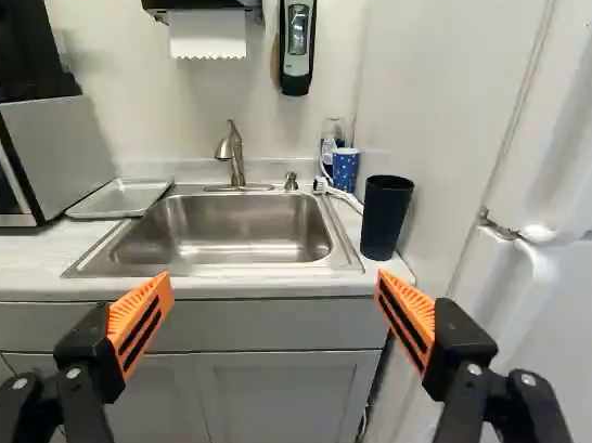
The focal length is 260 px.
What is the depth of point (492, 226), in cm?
33.1
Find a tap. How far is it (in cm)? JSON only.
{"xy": [231, 154], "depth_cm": 69.2}
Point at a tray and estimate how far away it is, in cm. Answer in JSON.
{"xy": [120, 199], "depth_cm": 84.4}
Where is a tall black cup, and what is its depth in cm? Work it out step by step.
Pixel: (387, 218)
Endpoints: (382, 260), (390, 176)
Size in pixels = sqrt((390 - 382)^2 + (260 - 176)^2) = 84 px
Real size: about 17.8 cm
Distance = focal length * real size / size in pixels = 260 * 17.8 / 84 = 55.1 cm
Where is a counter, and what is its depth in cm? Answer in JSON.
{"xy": [12, 264], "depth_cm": 55.7}
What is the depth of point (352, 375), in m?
0.635
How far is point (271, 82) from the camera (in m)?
0.871
